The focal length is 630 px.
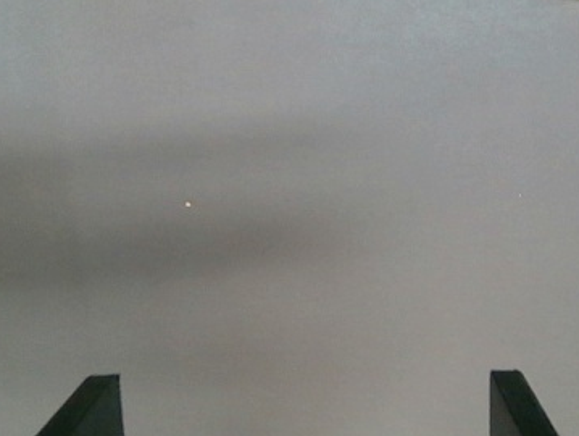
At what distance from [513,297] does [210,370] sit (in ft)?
0.998

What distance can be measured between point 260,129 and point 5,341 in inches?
13.05

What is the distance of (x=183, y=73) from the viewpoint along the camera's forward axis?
570 mm

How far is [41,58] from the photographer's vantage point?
0.580 meters

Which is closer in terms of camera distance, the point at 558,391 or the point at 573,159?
the point at 573,159

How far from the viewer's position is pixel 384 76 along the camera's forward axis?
0.552 meters

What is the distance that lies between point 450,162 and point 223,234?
224 mm

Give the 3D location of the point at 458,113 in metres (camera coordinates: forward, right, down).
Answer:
(0.554, 0.155, -0.095)

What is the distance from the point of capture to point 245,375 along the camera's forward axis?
0.639 meters

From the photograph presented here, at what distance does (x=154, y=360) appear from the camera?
2.113 ft

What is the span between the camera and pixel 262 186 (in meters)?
0.589

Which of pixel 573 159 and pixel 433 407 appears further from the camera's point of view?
pixel 433 407

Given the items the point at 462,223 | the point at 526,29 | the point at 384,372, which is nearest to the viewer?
the point at 526,29

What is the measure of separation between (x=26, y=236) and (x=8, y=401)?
17.4 centimetres

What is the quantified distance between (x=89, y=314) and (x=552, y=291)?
44.9 cm

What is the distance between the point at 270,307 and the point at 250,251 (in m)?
0.059

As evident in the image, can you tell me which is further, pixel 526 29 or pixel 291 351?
pixel 291 351

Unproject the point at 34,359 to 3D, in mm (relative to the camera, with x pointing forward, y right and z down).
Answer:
(656, -250, 138)

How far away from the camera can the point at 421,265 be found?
0.593m

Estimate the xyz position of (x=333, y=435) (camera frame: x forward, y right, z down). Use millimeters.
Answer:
(646, 45, 216)

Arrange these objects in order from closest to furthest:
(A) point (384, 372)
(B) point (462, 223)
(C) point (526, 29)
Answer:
(C) point (526, 29) < (B) point (462, 223) < (A) point (384, 372)

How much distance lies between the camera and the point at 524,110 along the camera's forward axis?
54.7cm

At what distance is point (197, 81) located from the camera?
571 millimetres
